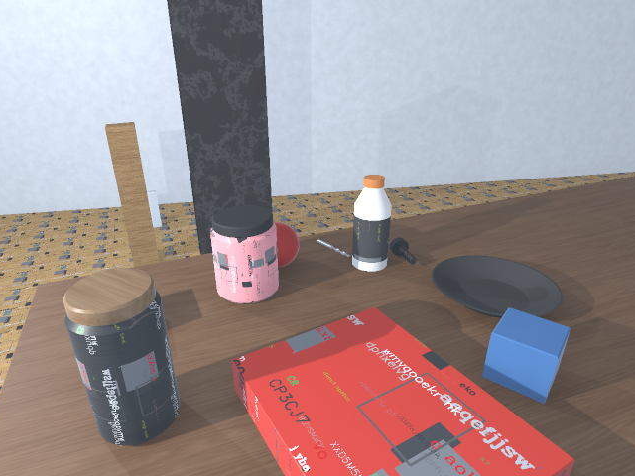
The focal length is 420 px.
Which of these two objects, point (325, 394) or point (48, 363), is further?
point (48, 363)

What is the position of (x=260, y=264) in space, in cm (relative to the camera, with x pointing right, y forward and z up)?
(-7.6, 55.0, -3.5)

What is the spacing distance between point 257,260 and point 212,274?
137 mm

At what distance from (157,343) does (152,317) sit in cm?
2.6

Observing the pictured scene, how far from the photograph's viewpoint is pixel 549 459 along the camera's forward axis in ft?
1.067

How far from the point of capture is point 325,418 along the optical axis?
0.352 metres

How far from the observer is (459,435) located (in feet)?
1.120

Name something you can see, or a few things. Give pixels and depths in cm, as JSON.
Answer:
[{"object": "cube", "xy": [525, 353], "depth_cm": 41.9}, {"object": "jar", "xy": [245, 254], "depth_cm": 53.6}, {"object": "plate", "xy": [496, 286], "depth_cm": 61.6}]

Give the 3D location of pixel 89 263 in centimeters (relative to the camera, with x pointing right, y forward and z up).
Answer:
(-143.4, 253.5, -16.2)

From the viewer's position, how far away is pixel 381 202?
2.037 feet

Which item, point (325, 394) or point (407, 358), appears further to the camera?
point (407, 358)

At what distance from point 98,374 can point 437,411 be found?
0.281 m

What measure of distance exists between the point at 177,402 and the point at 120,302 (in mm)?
132

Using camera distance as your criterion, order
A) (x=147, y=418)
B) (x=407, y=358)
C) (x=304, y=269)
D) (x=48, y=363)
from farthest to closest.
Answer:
(x=304, y=269) → (x=48, y=363) → (x=407, y=358) → (x=147, y=418)

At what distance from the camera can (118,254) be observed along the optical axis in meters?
2.647

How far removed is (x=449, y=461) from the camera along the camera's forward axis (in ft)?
1.051

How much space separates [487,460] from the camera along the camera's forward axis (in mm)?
322

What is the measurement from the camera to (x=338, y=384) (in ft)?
1.273
